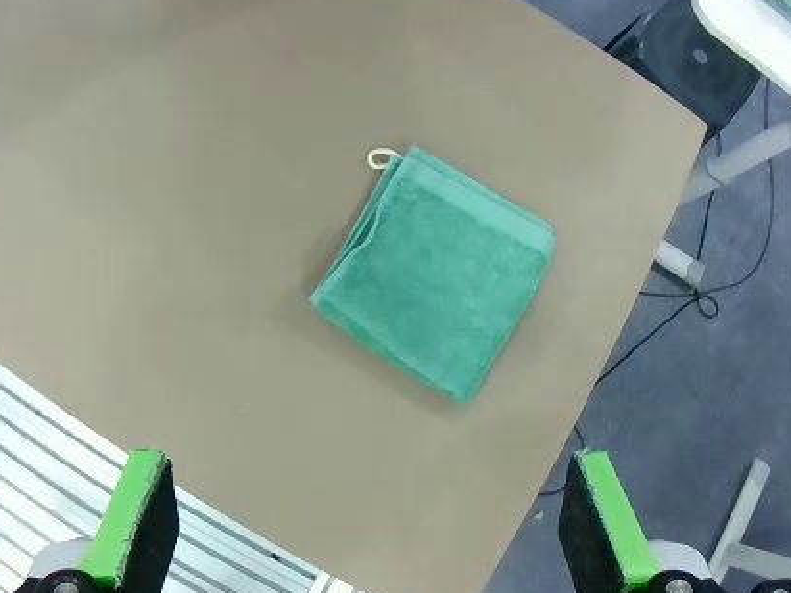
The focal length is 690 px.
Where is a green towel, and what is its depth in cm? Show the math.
Pixel: (434, 277)
Edges: (386, 358), (485, 189)
Apparent size = sqrt((485 - 386)^2 + (358 - 189)^2) = 196 px
Physical size: about 18.0 cm
Depth = focal length * physical size / apparent size = 690 * 18.0 / 196 = 63.4 cm
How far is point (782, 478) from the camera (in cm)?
158.3
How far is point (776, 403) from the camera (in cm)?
161.8
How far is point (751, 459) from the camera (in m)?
1.582
